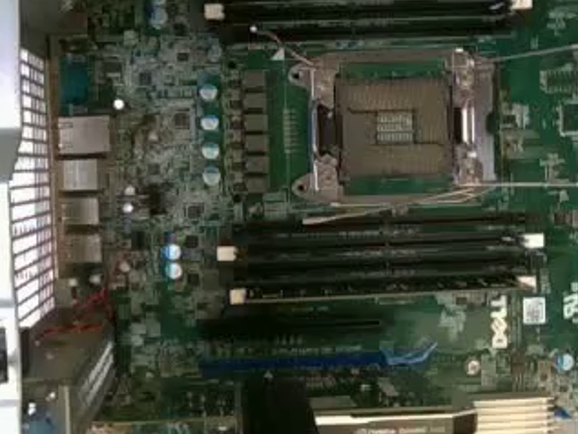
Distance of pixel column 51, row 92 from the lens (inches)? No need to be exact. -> around 13 inches
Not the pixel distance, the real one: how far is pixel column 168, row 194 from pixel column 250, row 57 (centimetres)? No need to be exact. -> around 8 centimetres
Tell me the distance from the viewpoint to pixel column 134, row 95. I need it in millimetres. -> around 352 millimetres
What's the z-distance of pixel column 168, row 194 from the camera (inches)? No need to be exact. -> around 14 inches
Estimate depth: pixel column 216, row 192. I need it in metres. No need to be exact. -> around 0.36 metres
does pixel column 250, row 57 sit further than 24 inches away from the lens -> no
